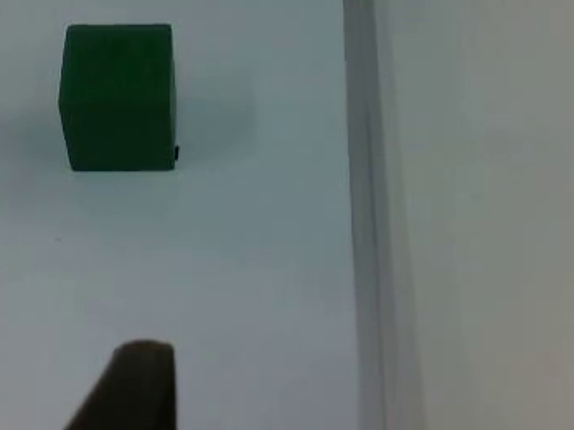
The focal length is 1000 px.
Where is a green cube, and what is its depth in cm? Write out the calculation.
Pixel: (117, 68)
Edges: (117, 25), (117, 170)
Apparent span = 170 - 25 = 145 px
Physical span: about 6.7 cm
Distance from the camera = focal length * physical span / apparent span = 1000 * 6.7 / 145 = 46.2 cm
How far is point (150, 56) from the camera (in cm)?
44.3
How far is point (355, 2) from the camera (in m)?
0.536
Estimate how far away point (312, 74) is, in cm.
50.4
